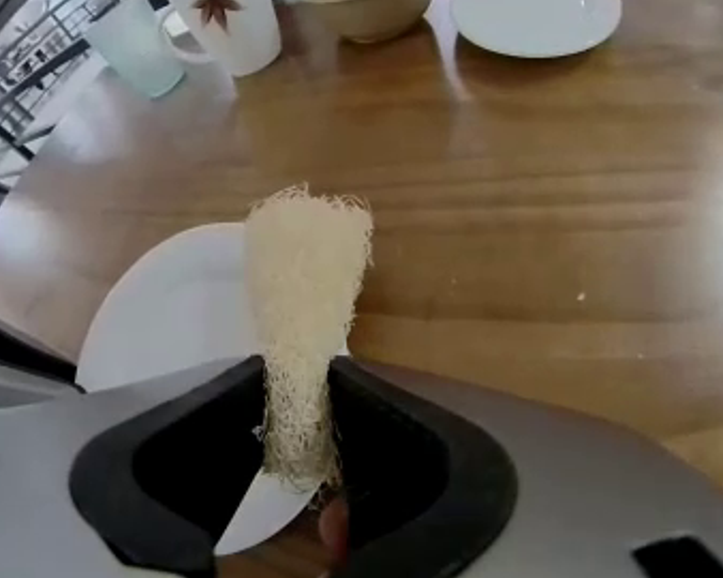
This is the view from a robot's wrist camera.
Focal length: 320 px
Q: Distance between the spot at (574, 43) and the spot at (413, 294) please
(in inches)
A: 6.9 inches
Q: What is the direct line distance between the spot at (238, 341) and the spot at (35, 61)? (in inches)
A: 192.0 inches
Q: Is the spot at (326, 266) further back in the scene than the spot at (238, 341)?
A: no
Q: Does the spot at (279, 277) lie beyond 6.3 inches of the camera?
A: no
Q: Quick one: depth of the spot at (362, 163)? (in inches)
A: 6.4 inches
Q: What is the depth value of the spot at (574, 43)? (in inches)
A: 5.6 inches
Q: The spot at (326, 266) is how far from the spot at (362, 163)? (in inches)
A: 3.2 inches
